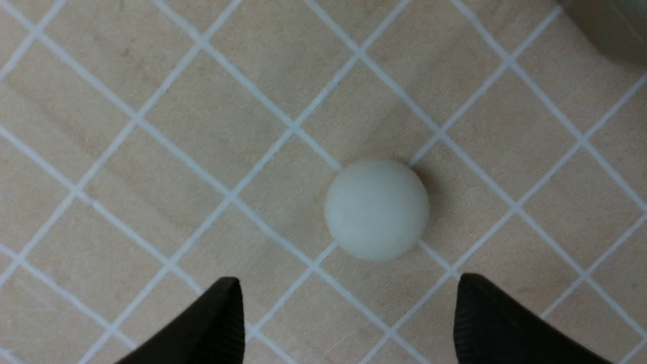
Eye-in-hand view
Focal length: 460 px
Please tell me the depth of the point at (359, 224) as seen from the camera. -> The point at (359, 224) lies at roughly 162 mm from the camera.
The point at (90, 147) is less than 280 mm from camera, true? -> yep
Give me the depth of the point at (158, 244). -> In this image, the depth of the point at (158, 244) is roughly 196 mm.
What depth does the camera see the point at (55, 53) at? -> The distance from the camera to the point at (55, 53) is 179 mm.
